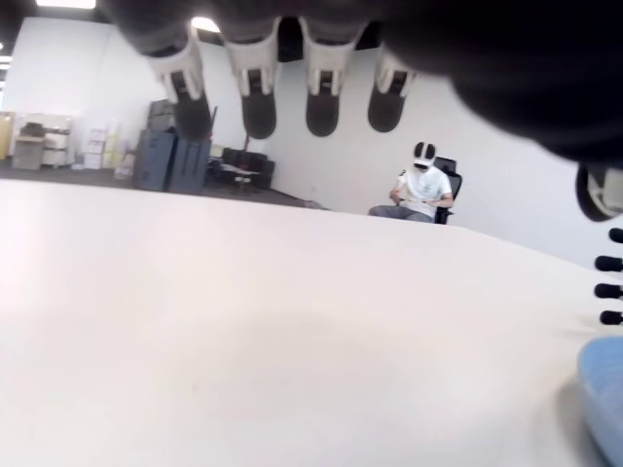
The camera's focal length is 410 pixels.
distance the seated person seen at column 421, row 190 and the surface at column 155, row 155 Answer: About 3.08 m, straight-line.
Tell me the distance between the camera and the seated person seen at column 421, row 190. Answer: It's about 3.34 m away.
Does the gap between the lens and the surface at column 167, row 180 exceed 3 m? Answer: yes
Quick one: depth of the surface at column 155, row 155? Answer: Roughly 4.53 m.
